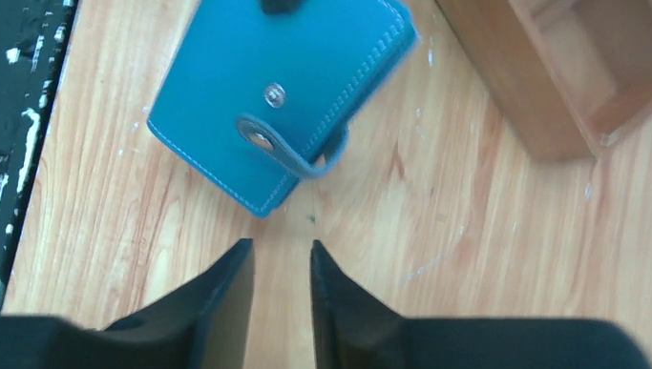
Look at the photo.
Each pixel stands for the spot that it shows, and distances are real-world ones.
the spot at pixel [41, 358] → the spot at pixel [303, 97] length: 0.131m.
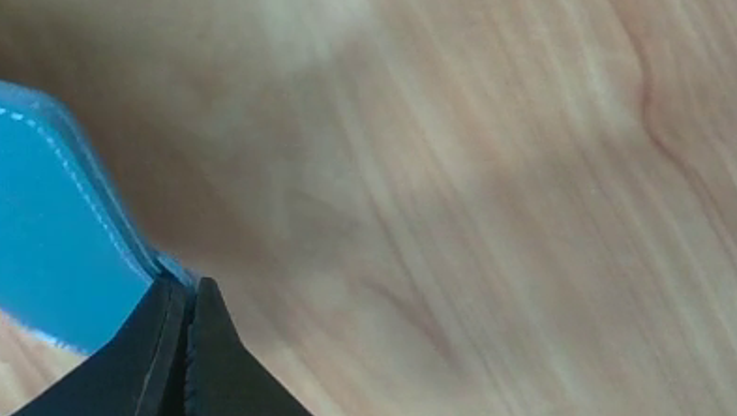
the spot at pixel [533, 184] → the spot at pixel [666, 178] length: 0.024m.
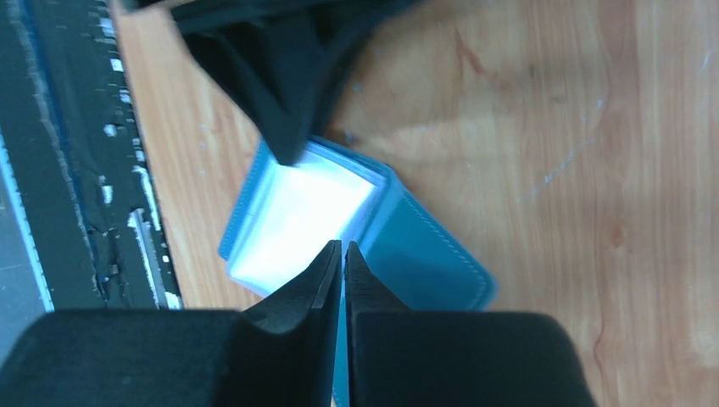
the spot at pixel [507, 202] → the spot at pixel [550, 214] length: 0.021m.
